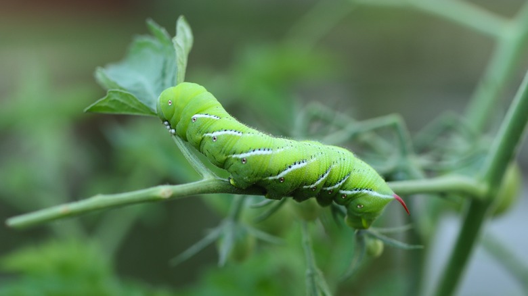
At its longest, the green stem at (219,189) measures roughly 4.5 inches.
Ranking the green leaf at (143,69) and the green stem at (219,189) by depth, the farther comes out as the green leaf.
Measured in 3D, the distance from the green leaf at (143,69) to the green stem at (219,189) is 2.1 inches.
